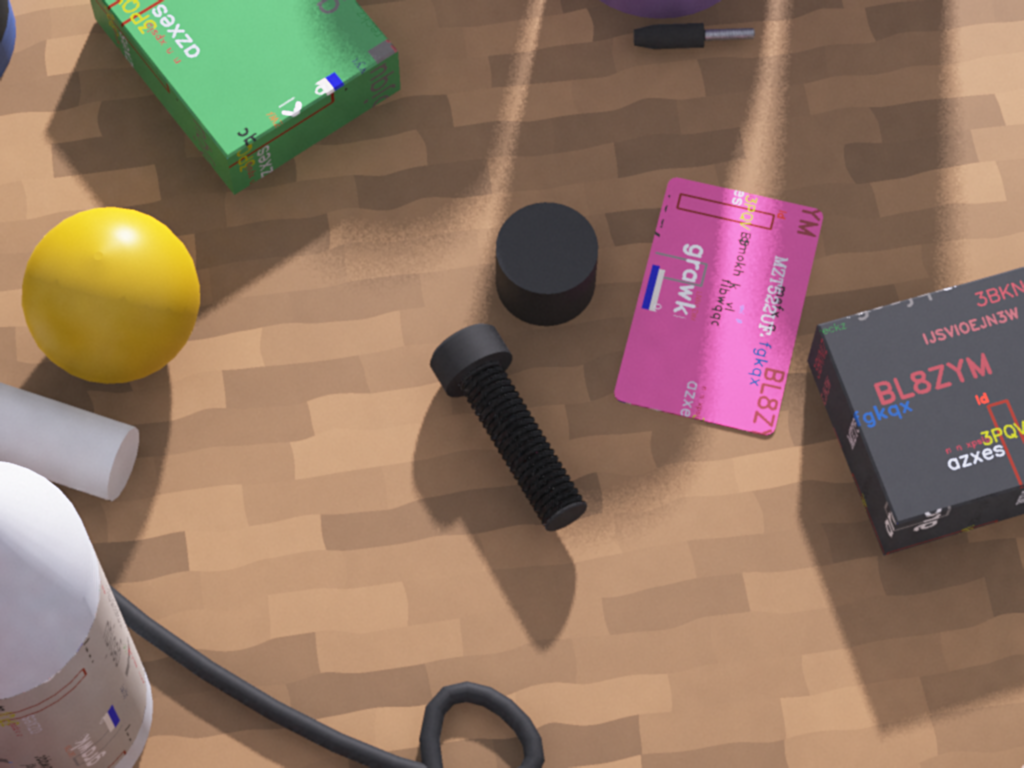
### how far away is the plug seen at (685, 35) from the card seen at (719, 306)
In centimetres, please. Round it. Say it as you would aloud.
ten centimetres

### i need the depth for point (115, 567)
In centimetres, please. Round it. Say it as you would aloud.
eighty centimetres

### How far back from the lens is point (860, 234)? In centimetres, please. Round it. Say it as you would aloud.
eighty-five centimetres

